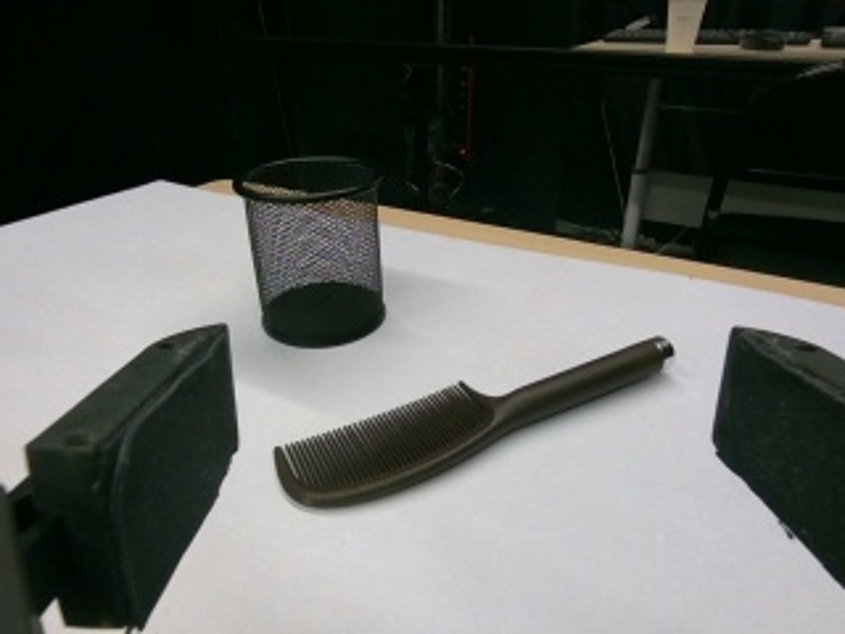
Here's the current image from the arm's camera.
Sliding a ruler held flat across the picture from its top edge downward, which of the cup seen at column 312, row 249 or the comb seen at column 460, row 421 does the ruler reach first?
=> The cup.
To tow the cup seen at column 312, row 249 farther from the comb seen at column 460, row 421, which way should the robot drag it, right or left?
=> Left.
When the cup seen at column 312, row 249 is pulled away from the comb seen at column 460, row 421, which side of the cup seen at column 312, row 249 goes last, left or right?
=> Right.
